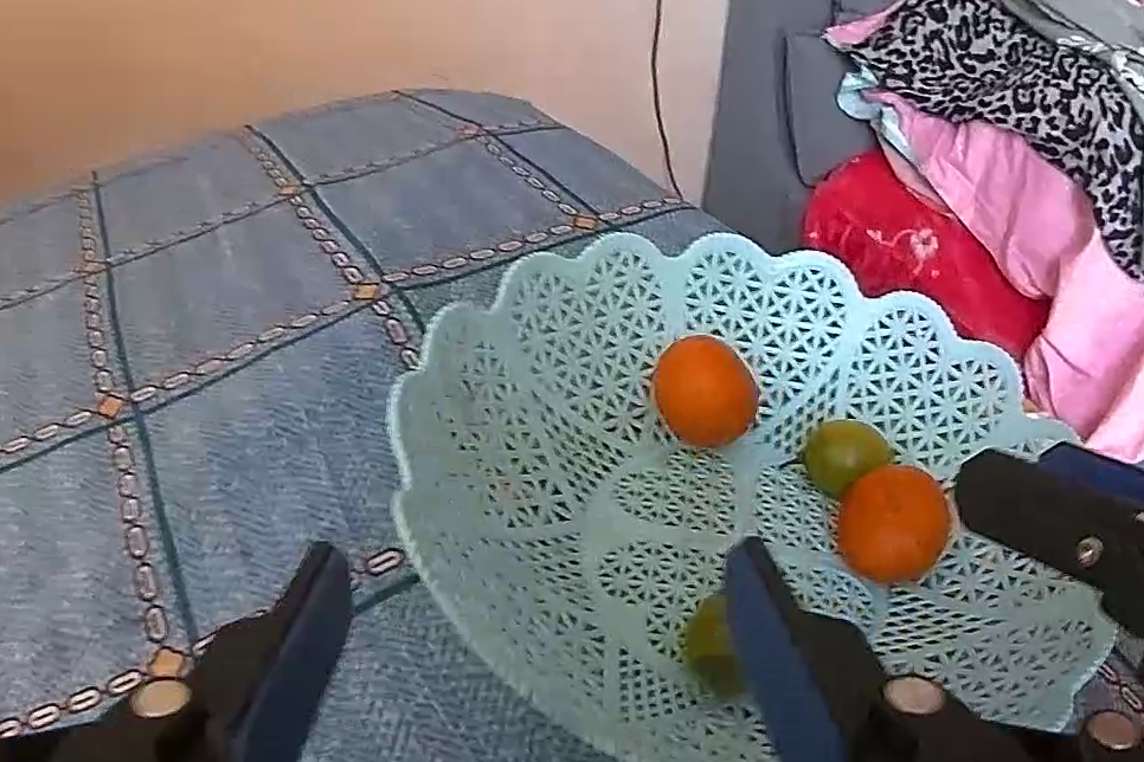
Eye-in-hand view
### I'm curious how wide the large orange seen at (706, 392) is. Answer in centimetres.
Around 3.3 cm

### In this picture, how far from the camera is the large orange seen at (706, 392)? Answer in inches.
Around 9.4 in

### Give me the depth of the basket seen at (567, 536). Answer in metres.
Around 0.224 m

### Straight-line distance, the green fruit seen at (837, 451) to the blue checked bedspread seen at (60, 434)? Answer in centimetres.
Around 30.0 cm

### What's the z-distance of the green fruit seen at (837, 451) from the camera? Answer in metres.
Around 0.229 m

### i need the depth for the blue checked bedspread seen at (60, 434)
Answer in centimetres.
Around 25.6 cm

